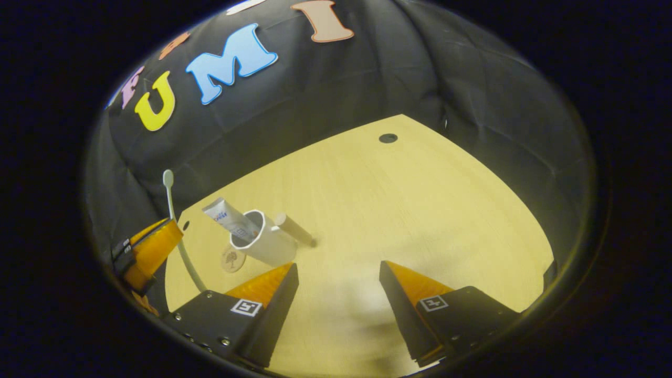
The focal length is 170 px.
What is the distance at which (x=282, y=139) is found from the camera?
56.8 centimetres

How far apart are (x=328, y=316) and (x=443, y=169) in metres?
0.39

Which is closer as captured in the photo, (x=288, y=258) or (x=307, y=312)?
(x=307, y=312)

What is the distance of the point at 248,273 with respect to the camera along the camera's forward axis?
0.28 m

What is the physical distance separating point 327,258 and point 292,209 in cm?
16.1

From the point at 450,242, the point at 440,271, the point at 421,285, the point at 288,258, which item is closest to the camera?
the point at 421,285

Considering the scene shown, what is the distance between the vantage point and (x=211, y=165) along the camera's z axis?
0.56 metres

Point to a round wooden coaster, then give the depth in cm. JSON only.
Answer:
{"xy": [232, 260], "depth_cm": 31.1}

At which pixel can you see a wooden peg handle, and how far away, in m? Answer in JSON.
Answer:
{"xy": [294, 229], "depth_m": 0.223}

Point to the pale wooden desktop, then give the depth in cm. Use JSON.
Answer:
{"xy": [420, 210], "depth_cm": 27.0}

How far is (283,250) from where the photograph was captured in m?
0.25

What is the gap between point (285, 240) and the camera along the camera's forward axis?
0.25 metres

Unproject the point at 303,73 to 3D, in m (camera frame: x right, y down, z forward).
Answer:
(-0.114, -0.457, 0.422)

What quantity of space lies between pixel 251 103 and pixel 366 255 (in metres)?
0.61

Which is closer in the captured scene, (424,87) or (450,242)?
(450,242)

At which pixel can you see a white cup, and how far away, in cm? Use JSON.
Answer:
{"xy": [262, 240], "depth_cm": 21.1}

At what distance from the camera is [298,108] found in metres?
0.51

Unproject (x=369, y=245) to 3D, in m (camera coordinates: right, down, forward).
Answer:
(0.052, 0.096, 0.257)

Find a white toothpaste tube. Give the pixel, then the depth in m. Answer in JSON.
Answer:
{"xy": [228, 218], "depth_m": 0.202}

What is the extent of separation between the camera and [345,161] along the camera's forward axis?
0.44m

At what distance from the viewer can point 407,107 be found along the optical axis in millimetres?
565

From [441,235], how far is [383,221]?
10.4 centimetres
